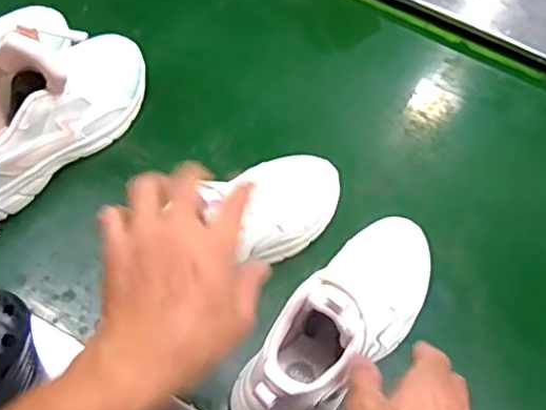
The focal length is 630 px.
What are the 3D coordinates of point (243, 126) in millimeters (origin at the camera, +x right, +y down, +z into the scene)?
(-32, -86, 696)

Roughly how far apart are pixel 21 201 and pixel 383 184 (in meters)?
0.371

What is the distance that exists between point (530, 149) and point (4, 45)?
0.581 meters

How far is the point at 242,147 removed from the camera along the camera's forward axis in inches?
26.79

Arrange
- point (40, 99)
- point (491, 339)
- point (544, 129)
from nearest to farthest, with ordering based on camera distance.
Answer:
point (40, 99) → point (491, 339) → point (544, 129)

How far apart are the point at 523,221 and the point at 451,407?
0.344 m

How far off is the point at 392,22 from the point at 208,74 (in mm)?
253

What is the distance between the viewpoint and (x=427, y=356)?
1.443 ft

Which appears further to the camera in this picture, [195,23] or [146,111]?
[195,23]

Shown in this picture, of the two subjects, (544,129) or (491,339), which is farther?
(544,129)

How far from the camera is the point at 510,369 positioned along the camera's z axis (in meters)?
0.606

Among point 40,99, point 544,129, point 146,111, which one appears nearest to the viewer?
point 40,99

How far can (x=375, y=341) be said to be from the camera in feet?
1.718

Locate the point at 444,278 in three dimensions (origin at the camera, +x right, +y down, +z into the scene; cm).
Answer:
(17.3, 7.4, 64.0)

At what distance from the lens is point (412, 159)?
712mm

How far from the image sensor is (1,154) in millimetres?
554

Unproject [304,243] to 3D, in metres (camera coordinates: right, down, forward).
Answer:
(0.031, 0.038, 0.625)

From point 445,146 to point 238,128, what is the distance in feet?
0.783

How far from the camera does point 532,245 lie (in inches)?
26.65

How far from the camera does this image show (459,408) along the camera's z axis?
416mm

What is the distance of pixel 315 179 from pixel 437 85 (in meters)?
0.241

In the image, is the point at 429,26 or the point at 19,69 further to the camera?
the point at 429,26

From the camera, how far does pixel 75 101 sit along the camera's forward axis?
602mm
